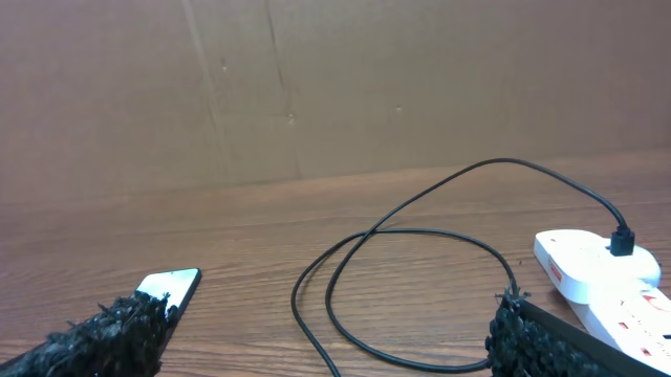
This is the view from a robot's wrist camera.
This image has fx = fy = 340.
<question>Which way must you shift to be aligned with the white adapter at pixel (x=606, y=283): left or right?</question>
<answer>From what I can see, right.</answer>
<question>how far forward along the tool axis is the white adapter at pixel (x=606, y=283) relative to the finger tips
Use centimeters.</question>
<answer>Looks like 13.7 cm.</answer>
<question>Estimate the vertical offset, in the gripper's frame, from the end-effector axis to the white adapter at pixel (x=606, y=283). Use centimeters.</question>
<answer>Shift 10.6 cm down.</answer>
